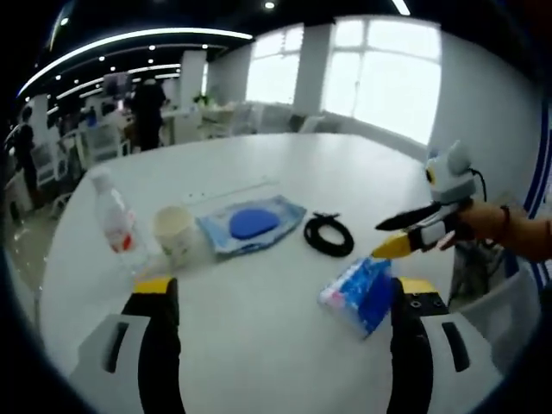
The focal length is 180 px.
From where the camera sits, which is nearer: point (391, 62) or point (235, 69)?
point (391, 62)

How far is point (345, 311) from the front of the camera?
211 mm

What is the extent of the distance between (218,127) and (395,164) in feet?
8.019

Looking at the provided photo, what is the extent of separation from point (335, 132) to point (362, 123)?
0.479m

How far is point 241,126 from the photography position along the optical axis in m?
2.428

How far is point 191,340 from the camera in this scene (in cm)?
16.0

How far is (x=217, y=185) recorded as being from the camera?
50.3cm

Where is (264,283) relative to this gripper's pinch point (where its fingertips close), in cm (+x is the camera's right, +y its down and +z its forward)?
(-2.6, 7.3, 13.6)

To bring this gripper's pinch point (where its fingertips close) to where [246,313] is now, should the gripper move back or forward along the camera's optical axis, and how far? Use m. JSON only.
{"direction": "forward", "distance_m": 0.088}

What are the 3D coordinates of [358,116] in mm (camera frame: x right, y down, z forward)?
(1049, -1195, 2217)

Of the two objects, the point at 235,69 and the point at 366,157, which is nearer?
the point at 366,157

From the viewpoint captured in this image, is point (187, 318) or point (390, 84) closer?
point (187, 318)

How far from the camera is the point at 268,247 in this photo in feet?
1.074

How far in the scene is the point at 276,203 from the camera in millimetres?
435

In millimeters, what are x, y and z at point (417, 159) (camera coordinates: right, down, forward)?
(1607, -506, 1720)

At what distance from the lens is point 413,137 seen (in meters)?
1.715

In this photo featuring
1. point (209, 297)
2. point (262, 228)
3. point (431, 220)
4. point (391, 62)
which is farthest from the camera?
point (391, 62)

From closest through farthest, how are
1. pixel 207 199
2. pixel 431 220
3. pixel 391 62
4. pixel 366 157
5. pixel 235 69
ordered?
pixel 431 220, pixel 207 199, pixel 366 157, pixel 391 62, pixel 235 69

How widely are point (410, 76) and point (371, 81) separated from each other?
577mm

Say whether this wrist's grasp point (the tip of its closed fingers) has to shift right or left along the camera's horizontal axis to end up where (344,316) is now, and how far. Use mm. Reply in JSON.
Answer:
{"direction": "right", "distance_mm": 90}

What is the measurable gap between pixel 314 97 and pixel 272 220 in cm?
285.1

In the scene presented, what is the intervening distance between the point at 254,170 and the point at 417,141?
2091mm

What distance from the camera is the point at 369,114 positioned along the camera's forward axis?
2.080 meters

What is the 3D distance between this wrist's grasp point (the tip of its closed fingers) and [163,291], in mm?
79

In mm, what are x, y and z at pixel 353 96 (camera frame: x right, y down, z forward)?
(995, -1512, 2164)

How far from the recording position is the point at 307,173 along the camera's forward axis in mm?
651

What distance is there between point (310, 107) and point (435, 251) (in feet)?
9.504
